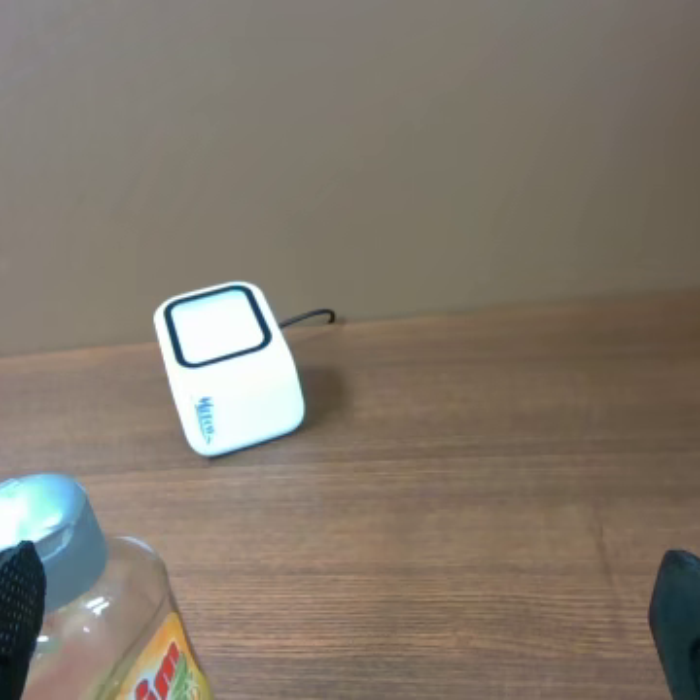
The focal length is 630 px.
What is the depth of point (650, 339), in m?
0.514
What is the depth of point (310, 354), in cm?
58.6
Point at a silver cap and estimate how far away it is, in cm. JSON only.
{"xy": [35, 508], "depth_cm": 16.0}
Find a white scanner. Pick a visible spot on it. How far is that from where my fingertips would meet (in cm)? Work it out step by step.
Where the fingertips would meet: pixel (346, 580), depth ~ 9.5 cm
White scanner: pixel (230, 368), depth ~ 45.2 cm
Ahead = object depth - fingertip depth = 45.2 - 9.5 = 35.7 cm
Right of the fingertips ~ -8.4 cm
Down from the fingertips ~ -2.1 cm
Total distance = sqrt(ahead**2 + right**2 + down**2) = sqrt(35.7**2 + (-8.4)**2 + (-2.1)**2) = 36.7 cm
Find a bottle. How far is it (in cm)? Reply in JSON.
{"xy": [113, 652], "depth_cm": 16.9}
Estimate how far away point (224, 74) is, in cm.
54.0
